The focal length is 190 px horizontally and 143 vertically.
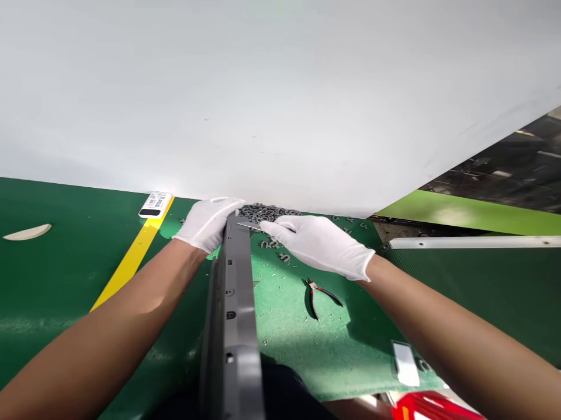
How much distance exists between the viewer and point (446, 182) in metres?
1.596

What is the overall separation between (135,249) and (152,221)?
0.419 ft

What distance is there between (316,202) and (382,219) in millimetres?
1283

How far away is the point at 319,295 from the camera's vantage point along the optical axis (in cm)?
61.6

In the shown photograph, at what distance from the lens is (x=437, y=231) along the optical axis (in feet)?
8.449

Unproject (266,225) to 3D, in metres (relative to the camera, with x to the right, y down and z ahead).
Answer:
(-0.021, 0.030, 0.266)

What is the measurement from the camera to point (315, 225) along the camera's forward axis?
9.01 inches

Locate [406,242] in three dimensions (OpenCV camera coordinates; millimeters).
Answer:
(475, 163, 724)

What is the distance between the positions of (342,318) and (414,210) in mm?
1338

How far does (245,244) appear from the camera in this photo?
26.0 cm

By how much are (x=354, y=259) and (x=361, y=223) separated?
0.788 metres

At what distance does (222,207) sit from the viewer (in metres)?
0.275

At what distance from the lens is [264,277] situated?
1.979 feet

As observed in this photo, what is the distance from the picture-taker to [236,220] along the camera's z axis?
0.916ft

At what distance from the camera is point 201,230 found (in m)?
0.253

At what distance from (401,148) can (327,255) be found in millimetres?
589

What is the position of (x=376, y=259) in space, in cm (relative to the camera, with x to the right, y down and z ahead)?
(10.6, 7.4, 21.1)

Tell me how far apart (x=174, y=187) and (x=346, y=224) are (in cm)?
76.9
